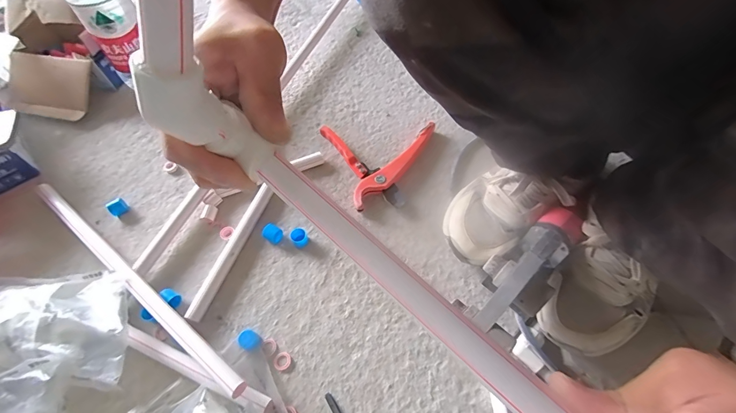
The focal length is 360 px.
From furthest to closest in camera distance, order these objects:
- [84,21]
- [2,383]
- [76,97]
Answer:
[76,97], [84,21], [2,383]

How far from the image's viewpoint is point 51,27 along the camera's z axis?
2.346ft

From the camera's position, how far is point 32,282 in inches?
18.86

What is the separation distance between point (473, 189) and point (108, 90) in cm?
72.6

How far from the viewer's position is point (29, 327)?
0.42 m

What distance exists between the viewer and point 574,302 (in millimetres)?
421

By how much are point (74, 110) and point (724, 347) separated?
1054 mm

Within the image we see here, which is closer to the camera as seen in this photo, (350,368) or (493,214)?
(350,368)

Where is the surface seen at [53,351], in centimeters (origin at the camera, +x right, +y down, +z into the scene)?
(-36.1, 16.7, 41.1)

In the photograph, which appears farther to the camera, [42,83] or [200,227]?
[42,83]

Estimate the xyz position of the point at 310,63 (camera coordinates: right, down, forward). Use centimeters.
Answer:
(-12.0, -29.8, 74.3)

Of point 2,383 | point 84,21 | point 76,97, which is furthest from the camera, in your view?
point 76,97

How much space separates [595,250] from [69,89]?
88.7 centimetres

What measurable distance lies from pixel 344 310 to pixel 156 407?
0.789ft

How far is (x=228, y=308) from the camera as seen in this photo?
0.48 metres

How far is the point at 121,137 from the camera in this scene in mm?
644

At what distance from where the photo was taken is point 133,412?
41.2 cm

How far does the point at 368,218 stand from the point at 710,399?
0.43m

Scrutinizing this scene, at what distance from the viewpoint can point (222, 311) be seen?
1.564ft

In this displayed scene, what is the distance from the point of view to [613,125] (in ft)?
1.18

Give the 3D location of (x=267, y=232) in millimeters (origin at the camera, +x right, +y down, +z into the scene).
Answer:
(-146, 38, 517)

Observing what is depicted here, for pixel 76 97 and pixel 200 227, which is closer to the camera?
pixel 200 227

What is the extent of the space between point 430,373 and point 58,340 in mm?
442
